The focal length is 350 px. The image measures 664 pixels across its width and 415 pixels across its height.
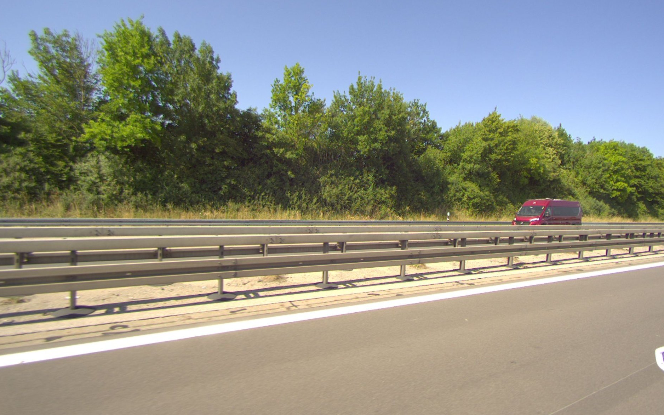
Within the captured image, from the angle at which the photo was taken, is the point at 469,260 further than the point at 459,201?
No

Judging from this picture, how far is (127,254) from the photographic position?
6507 millimetres

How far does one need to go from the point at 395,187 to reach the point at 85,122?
77.8ft

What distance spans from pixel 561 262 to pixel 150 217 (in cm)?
1702

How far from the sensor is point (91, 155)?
20.5m

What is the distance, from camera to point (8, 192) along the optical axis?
17815 mm

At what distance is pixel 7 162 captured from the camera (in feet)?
60.2

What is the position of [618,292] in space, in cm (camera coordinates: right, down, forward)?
(554, 158, 668)

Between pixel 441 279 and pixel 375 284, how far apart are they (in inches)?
66.8

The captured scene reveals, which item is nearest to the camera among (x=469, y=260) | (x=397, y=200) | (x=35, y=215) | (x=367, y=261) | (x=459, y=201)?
(x=367, y=261)

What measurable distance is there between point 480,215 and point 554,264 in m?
26.8

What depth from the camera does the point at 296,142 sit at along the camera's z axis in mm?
27202

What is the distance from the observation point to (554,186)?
48276 mm

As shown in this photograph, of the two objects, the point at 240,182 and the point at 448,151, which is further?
the point at 448,151

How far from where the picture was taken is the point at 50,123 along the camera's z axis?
2051 cm

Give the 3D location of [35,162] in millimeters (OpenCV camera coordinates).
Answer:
(-16178, -2368, 19205)

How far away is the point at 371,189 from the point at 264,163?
951 cm

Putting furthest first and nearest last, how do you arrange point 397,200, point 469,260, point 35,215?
point 397,200 → point 35,215 → point 469,260

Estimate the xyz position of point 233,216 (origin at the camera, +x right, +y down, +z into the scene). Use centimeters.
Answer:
(-639, 59, 2256)

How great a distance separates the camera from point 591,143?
5566 centimetres

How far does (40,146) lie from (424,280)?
22.8m

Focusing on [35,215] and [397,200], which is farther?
[397,200]

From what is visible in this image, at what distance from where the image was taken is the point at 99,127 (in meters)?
19.6
